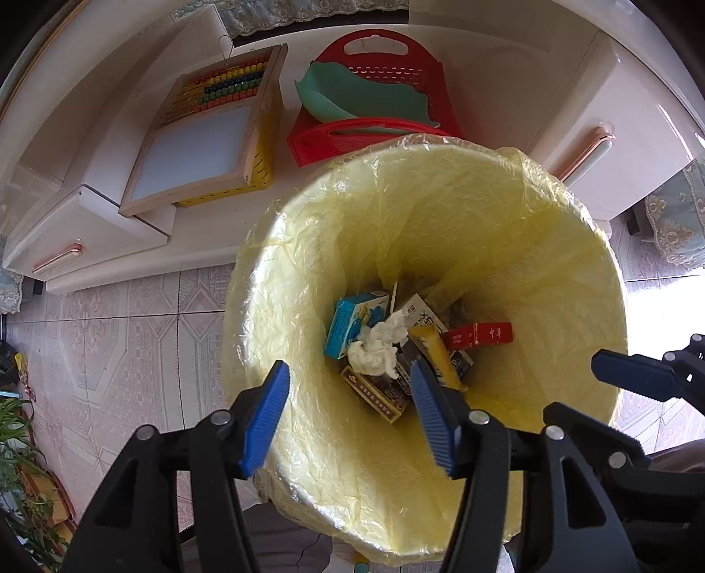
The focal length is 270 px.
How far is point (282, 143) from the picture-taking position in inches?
14.37

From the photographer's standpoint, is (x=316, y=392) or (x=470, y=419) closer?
(x=470, y=419)

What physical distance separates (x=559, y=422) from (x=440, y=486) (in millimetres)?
113

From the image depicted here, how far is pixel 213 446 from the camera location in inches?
2.32

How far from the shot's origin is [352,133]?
260 mm

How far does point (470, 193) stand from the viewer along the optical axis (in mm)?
166

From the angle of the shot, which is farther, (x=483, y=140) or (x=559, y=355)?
(x=483, y=140)

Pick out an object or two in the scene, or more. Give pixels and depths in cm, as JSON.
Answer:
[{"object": "yellow-lined bin", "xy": [309, 247], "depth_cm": 16.6}, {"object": "blue carton", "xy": [353, 324], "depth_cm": 26.8}]

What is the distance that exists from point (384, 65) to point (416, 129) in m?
0.216

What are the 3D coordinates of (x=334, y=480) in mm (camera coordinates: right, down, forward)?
(-9, 109, 135)

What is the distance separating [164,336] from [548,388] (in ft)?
1.955

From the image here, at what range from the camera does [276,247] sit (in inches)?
5.37

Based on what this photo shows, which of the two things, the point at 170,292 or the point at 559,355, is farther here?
the point at 170,292

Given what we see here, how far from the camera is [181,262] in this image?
360 mm

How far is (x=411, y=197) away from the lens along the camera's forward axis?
17.6 centimetres

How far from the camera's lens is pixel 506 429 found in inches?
2.51

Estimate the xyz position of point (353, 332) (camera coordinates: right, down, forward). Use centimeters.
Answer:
(0.4, 3.6, 27.6)

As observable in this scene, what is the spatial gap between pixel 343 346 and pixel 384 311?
95 mm
